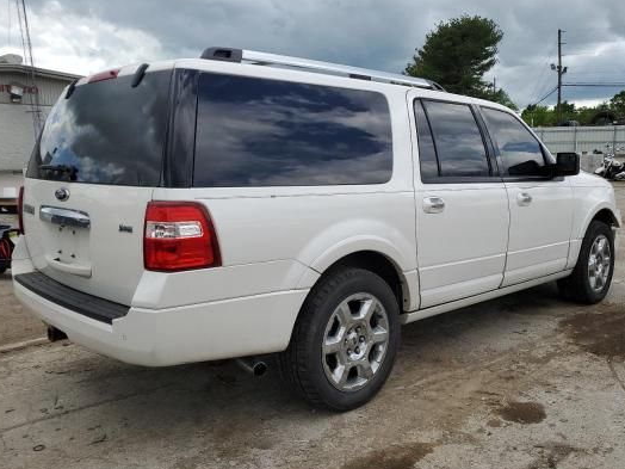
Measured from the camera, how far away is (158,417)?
3.37 metres

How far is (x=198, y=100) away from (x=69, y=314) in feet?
4.15

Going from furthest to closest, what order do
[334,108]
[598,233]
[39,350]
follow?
[598,233]
[39,350]
[334,108]

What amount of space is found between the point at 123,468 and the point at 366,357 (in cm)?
140

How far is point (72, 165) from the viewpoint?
10.3ft

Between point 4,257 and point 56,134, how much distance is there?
394 centimetres

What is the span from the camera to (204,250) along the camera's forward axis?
2.65m

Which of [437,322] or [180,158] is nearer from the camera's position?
[180,158]

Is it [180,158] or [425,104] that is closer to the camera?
[180,158]

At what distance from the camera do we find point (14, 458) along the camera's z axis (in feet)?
9.63

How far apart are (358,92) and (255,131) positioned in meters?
0.82

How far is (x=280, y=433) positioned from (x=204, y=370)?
3.44ft

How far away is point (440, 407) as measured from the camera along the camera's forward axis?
3.40m

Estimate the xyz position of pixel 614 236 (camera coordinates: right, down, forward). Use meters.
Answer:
(2.98, 0.02, 5.72)

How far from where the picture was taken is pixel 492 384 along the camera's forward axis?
3699mm

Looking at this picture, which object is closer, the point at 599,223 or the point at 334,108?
the point at 334,108

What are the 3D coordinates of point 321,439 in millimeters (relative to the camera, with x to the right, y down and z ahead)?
(47, 1070, 3059)

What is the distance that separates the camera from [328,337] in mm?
3191

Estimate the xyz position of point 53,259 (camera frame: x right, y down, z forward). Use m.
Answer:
(-1.42, 0.14, 3.26)

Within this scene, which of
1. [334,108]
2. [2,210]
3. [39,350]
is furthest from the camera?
[2,210]

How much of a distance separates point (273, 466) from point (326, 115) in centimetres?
183

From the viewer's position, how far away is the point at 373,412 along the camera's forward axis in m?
3.35

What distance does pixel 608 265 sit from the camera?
5.60 meters
